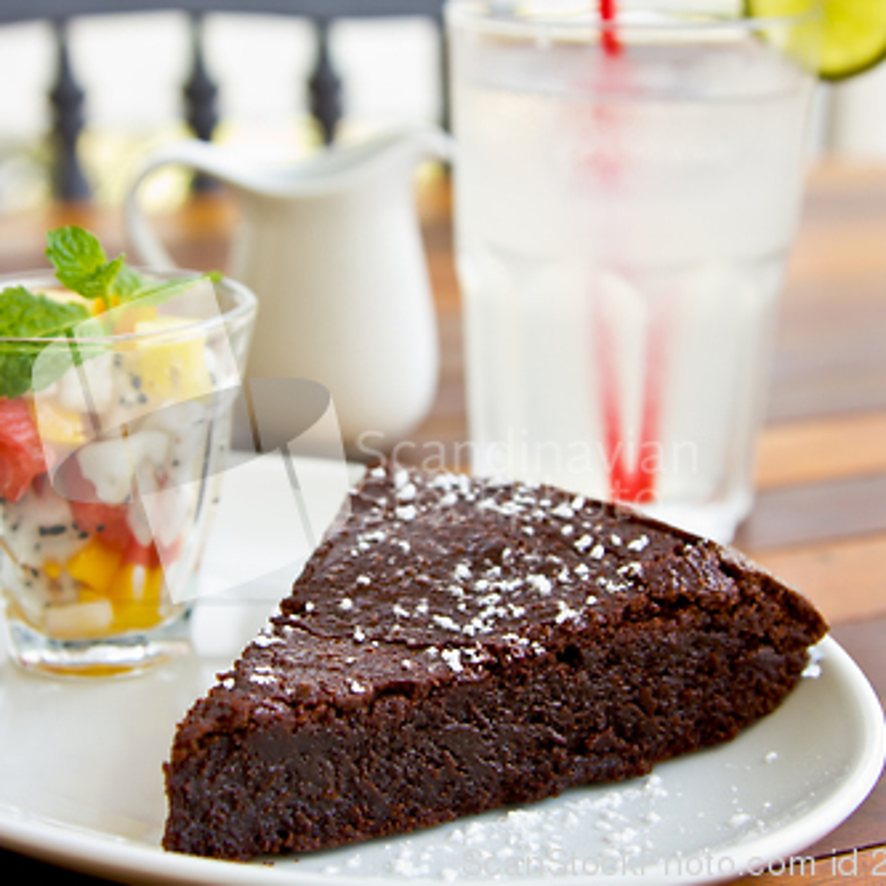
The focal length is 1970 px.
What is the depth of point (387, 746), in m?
0.319
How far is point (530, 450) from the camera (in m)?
0.430
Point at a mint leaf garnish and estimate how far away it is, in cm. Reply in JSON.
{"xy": [57, 317], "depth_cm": 34.6}
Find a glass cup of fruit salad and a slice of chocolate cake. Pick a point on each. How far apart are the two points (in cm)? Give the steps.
Glass cup of fruit salad: pixel (86, 443), depth ~ 34.5 cm
Slice of chocolate cake: pixel (477, 666), depth ~ 32.2 cm
Offset across the image ~ 7.7 cm
Depth offset = 34.5 - 32.2 = 2.3 cm
Distance = sqrt(offset across the image**2 + depth offset**2) = sqrt(7.7**2 + 2.3**2) = 8.0 cm
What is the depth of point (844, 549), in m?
0.404
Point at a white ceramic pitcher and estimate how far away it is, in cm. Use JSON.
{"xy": [331, 272], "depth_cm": 44.5}
